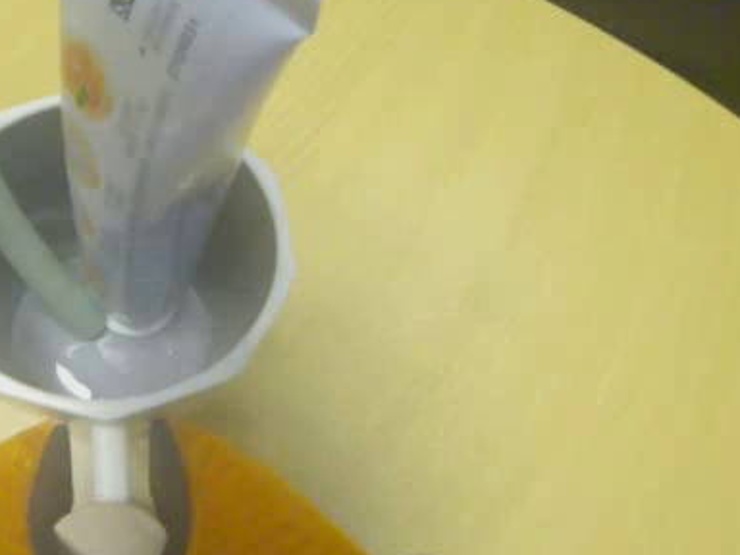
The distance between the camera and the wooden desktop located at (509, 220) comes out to 30.7 cm.
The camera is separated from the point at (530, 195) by 31.6 cm.
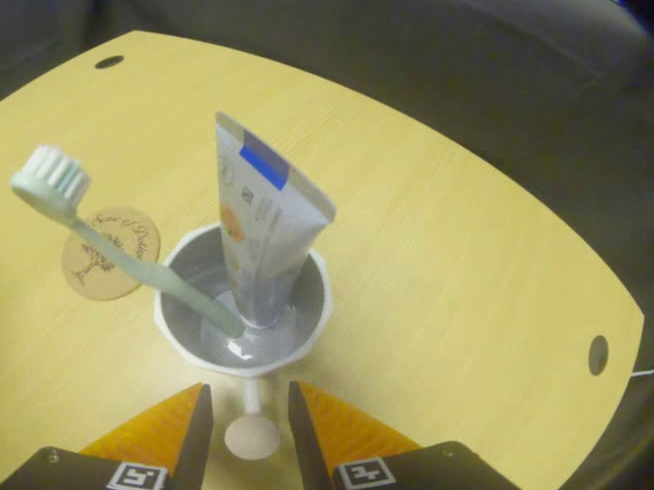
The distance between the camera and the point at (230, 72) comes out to 39.8 cm.
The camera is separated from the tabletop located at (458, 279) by 27.3 cm.
